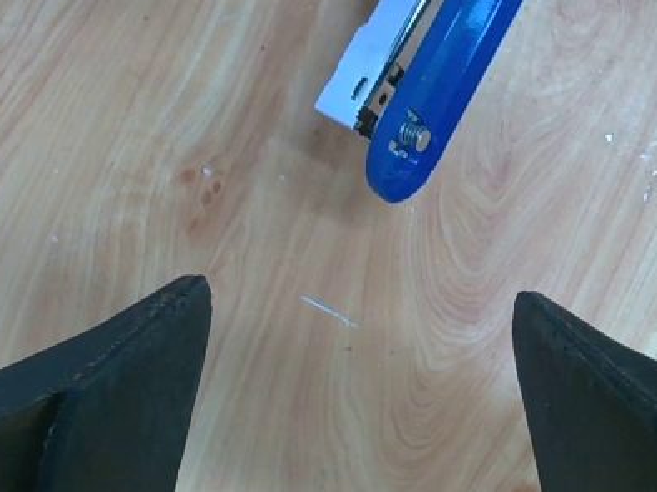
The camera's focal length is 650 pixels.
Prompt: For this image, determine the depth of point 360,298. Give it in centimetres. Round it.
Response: 25 centimeters

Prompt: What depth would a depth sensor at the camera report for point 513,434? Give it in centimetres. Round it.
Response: 25 centimeters

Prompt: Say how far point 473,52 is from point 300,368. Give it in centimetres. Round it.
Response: 13 centimeters

